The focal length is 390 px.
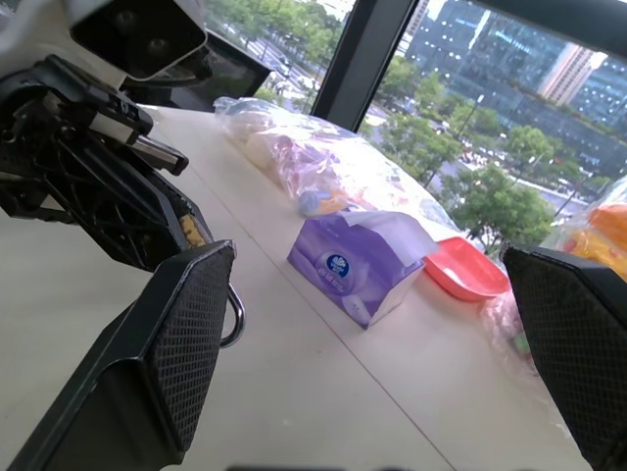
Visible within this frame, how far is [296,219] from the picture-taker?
1.675 feet

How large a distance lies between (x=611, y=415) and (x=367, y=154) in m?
0.61

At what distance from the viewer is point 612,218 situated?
1.240ft

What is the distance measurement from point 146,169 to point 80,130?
0.092 ft

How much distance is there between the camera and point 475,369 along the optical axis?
0.39m

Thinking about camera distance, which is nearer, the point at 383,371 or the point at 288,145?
the point at 383,371

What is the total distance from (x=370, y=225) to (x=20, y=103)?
0.29 meters

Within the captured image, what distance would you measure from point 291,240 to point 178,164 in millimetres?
283

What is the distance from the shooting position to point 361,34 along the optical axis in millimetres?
1088

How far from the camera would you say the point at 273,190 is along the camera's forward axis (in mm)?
550

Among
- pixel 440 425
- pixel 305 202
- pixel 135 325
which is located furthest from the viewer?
pixel 305 202

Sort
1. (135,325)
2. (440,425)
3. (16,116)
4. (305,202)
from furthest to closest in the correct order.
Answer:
(305,202)
(440,425)
(16,116)
(135,325)

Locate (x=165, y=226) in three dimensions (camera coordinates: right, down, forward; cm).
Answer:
(-4.5, -0.3, 12.1)

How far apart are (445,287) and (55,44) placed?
1.608 feet

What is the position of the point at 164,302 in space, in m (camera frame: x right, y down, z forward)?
(-0.025, 0.012, 0.068)

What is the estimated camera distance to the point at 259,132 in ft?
1.97

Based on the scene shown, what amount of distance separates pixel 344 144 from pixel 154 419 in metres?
0.62

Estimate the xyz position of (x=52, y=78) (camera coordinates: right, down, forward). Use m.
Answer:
(-0.085, -0.052, 0.127)

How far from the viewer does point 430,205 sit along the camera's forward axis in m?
0.63

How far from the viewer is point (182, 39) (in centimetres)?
14.5

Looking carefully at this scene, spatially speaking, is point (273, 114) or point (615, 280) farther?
point (273, 114)

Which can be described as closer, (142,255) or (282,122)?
(142,255)

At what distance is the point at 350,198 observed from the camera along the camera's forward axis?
549 mm
